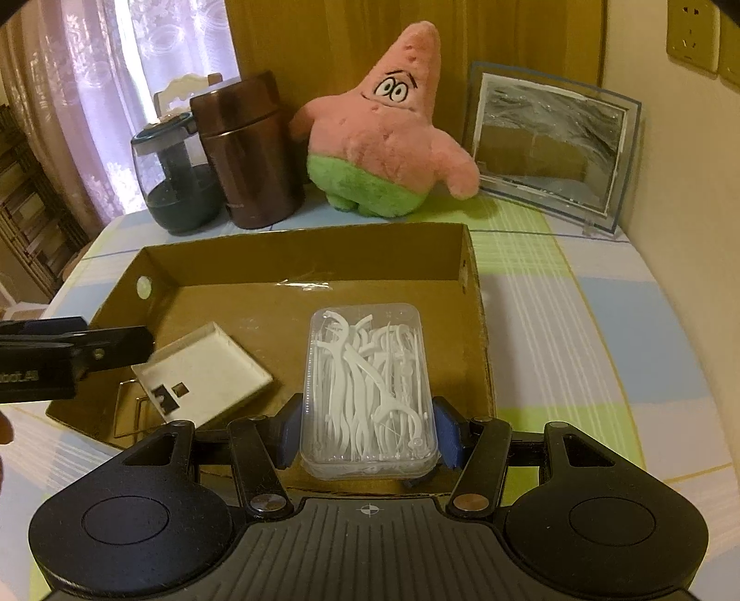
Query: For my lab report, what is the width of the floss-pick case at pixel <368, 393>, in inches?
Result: 2.0
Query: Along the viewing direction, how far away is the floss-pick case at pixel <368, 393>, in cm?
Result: 13.4
